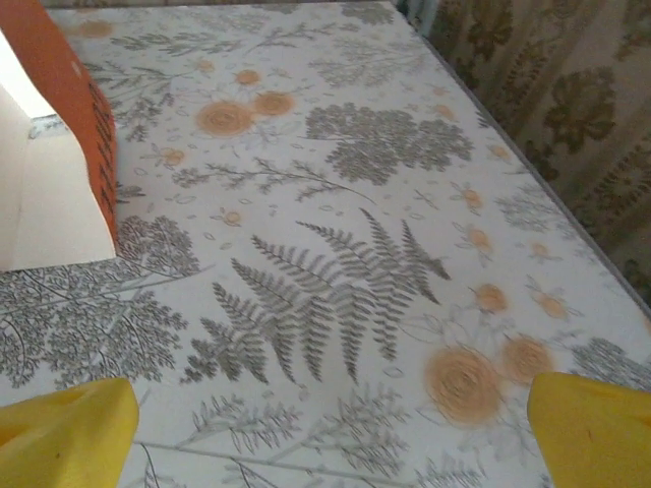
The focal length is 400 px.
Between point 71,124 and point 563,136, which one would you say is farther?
point 563,136

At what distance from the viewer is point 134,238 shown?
0.226 metres

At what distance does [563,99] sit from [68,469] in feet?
1.313

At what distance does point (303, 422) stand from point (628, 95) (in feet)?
1.042

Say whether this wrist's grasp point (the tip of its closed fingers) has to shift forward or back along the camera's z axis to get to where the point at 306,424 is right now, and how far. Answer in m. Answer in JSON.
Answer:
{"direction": "forward", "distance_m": 0.089}

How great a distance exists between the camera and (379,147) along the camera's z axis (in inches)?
11.73

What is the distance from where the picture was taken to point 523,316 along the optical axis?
0.755 feet

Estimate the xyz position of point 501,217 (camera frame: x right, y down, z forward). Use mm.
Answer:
(120, -18, 274)

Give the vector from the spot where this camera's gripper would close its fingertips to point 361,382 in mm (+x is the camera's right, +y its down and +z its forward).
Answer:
(15, 33, 103)

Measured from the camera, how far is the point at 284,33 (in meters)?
0.374

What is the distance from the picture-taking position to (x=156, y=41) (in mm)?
340

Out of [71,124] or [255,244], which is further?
[255,244]

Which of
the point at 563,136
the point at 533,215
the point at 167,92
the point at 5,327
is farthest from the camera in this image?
the point at 563,136

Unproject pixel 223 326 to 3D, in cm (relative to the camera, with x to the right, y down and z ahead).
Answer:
(-5.4, 4.3, 20.3)

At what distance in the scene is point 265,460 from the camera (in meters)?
0.172

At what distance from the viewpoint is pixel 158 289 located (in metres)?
0.211

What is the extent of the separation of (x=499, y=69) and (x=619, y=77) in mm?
127

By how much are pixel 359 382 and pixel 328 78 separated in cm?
25.6

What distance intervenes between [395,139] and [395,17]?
20.1 cm

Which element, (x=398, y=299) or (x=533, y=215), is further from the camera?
(x=533, y=215)

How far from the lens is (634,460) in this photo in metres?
0.064

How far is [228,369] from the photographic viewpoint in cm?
19.2

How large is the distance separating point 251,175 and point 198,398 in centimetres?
14.4

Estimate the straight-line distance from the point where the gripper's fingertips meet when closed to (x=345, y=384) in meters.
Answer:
0.107

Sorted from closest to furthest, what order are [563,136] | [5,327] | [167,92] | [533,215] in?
[5,327] → [533,215] → [167,92] → [563,136]

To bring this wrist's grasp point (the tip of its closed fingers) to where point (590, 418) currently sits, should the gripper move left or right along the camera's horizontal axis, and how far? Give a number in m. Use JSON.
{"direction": "right", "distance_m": 0.048}

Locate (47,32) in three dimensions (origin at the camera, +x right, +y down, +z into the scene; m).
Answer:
(-0.146, -0.110, 0.205)
